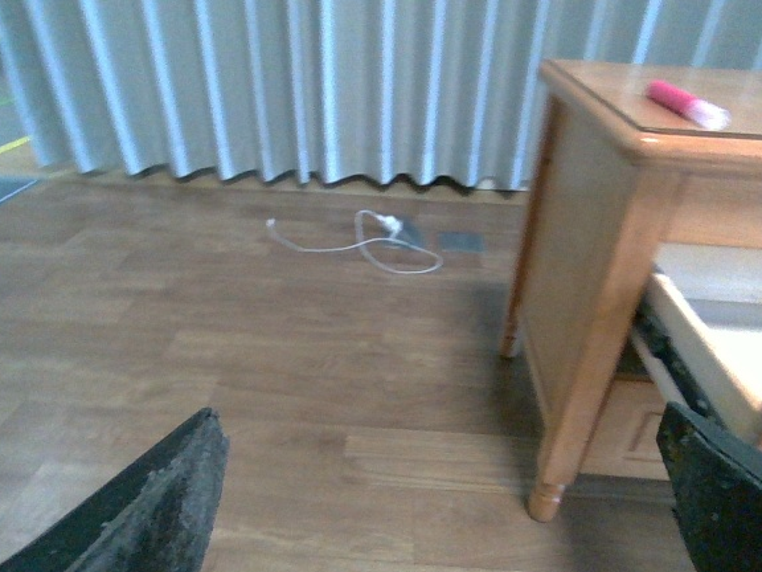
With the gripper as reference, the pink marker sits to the right.
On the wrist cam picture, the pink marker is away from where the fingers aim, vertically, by 7 millimeters up.
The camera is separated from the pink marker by 419 millimeters.
